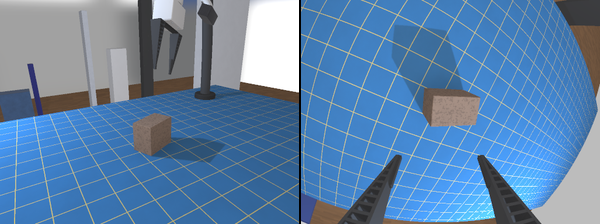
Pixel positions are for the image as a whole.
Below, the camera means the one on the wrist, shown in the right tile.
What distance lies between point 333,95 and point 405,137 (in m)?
0.174

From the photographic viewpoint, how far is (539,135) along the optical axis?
499mm

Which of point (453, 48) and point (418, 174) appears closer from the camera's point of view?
point (453, 48)

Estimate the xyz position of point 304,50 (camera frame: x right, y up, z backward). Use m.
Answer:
(-0.276, 0.119, -0.173)

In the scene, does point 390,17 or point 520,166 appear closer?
point 390,17

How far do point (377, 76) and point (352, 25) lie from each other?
0.114m

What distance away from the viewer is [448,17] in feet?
0.854

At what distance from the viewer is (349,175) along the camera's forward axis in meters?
0.287

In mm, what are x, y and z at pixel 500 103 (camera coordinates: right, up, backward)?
(129, 22, -375)

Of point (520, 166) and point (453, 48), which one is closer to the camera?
point (453, 48)

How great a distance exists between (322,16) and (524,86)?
1.671 ft

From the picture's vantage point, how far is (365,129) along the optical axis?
0.272m

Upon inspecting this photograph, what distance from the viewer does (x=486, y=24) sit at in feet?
0.962

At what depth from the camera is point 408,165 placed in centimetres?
33.6

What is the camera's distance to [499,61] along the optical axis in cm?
33.3

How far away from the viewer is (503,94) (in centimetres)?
36.9

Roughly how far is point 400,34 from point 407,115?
0.160 meters
